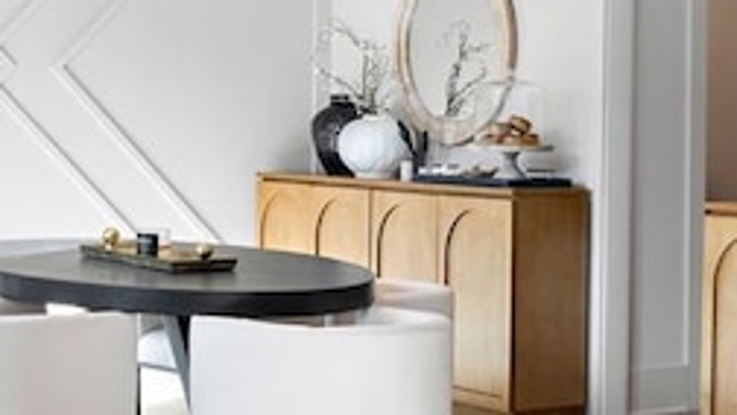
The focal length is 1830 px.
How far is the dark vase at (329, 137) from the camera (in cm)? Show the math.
Edges: (341, 93), (327, 175)
True span ~ 34.4 cm
Span in pixels = sqrt((341 - 327)**2 + (175 - 93)**2) = 83 px
Distance from the camera = focal length * true span / span in pixels = 1830 * 34.4 / 83 = 758.5 cm
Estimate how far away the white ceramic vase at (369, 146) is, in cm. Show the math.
Edges: (335, 149), (410, 149)
True span ~ 29.7 cm
Span in pixels = 410 - 335 = 75 px
Distance from the camera = focal length * true span / span in pixels = 1830 * 29.7 / 75 = 724.7 cm
